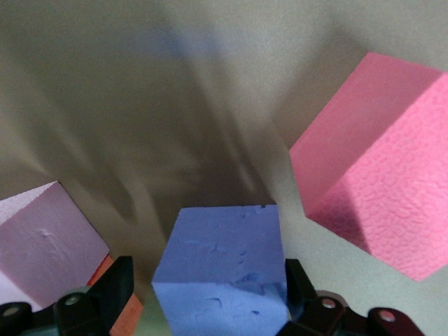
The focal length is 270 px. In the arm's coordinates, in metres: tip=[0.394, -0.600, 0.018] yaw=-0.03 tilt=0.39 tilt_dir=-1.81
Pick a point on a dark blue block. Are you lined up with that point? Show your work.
Dark blue block: pixel (220, 266)
Going straight down, the gripper lands at: (209, 273)
Error right in the picture ≈ 0.010 m
Error up in the picture ≈ 0.032 m
Picture right, in the arm's axes = (cos(yaw), sin(yaw)) = (cos(-0.03), sin(-0.03)) = (1.000, -0.030)
Picture up, in the arm's axes = (-sin(yaw), cos(yaw)) = (0.030, 1.000)
Move = error right × picture right + error up × picture up = 0.010 × (1.000, -0.030) + 0.032 × (0.030, 1.000) = (0.011, 0.032) m
Goal = tip + move = (0.394, -0.600) + (0.011, 0.032) = (0.405, -0.568) m
Length of the move = √(0.011² + 0.032²) = 0.034 m
Lined up (within 0.02 m)? 0.034 ≥ 0.02, so no
